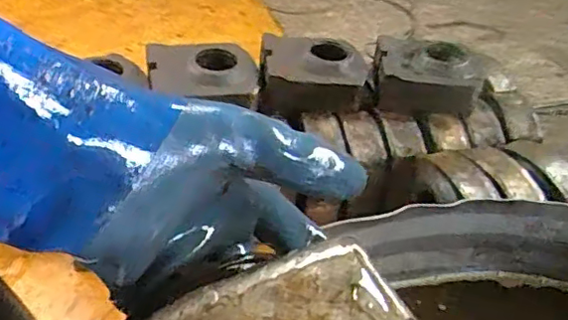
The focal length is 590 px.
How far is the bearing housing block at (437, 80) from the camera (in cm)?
109.3
